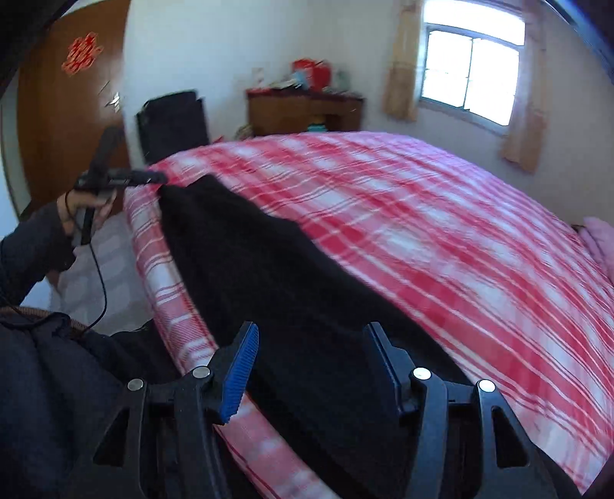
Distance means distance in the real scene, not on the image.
### Tell me the distance between pixel 233,323 and pixel 226,179. Reply in plain English.
roughly 0.333 m

### Estimate how far from the lens pixel 326,371 is. Reply in plain English.
Looks like 0.179 m.

### Where along the depth axis is pixel 398,83, counting from the camera? Reply in plain English.
About 1.705 m.

### depth from camera for pixel 233,323
Reply in plain English.
It's roughly 0.213 m from the lens.

### Work out how far pixel 226,179 is from the camera's viewpoint. Reply in plain English.
0.437 m from the camera.

### Distance of pixel 144,133 from the lens? Reply in plain English.
Around 1.378 m.

### Give the depth of pixel 325,437 relative to the camera. Reply in plain English.
Approximately 0.138 m.

